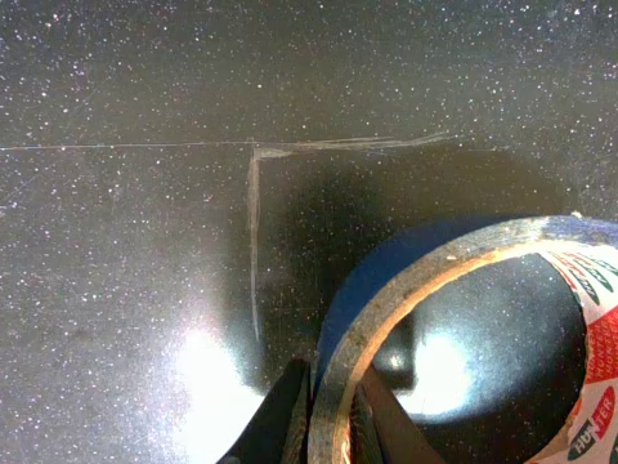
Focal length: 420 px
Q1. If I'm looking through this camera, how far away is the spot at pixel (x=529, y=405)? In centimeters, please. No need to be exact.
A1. ~13 centimeters

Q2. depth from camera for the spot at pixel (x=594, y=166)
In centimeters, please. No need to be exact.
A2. ~12 centimeters

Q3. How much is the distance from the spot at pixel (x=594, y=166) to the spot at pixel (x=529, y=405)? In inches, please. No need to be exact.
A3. ~3 inches

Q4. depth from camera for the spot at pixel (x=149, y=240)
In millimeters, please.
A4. ~132 millimeters

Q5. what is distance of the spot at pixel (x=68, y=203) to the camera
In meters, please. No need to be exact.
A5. ~0.13 meters

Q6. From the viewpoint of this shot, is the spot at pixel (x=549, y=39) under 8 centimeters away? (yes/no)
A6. no

